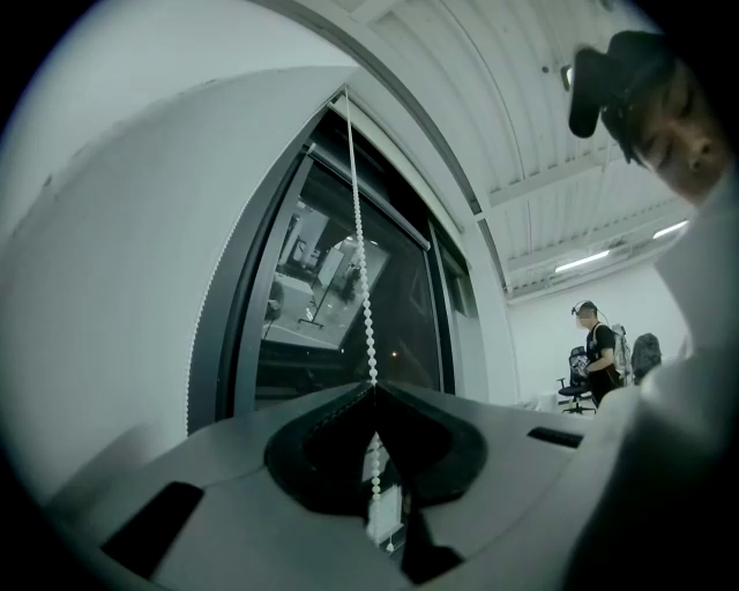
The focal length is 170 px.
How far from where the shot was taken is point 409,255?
0.68 metres

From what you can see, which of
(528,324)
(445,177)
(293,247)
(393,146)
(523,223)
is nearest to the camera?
(293,247)

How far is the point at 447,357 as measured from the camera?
61.6cm

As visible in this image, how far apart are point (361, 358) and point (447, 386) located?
411mm

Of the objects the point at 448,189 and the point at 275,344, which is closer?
the point at 275,344

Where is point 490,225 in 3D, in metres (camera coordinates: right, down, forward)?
(1.293, -0.757, 1.564)

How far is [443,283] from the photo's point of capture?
2.431 feet

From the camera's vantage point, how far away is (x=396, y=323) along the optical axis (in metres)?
0.52

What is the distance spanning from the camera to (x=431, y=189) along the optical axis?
109.3cm

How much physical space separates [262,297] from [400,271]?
45.5 cm

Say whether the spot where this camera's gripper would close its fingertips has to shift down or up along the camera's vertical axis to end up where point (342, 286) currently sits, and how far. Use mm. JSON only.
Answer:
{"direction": "up", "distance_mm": 76}

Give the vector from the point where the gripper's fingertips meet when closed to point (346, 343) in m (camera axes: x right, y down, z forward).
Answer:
(-0.058, 0.053, 0.272)

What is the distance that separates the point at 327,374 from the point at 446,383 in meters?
0.49

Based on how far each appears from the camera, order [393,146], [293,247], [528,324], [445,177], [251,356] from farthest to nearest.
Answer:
[528,324]
[445,177]
[393,146]
[293,247]
[251,356]

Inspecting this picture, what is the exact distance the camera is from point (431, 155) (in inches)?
35.35

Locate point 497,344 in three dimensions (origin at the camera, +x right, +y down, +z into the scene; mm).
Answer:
(919, 348, 1062)

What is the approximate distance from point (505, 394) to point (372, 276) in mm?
1251

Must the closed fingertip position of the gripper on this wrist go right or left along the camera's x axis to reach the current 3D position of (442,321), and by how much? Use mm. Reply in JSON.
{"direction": "right", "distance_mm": 290}

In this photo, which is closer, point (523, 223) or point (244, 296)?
point (244, 296)

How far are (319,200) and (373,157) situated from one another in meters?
0.79

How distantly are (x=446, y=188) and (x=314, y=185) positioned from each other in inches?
44.44

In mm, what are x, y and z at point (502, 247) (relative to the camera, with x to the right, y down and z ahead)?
(1856, -678, 2019)

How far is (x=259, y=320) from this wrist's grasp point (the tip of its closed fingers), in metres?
0.22

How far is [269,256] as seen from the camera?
27.9 centimetres

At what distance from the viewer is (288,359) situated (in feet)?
0.92

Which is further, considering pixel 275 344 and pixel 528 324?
pixel 528 324

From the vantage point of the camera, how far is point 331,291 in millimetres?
387
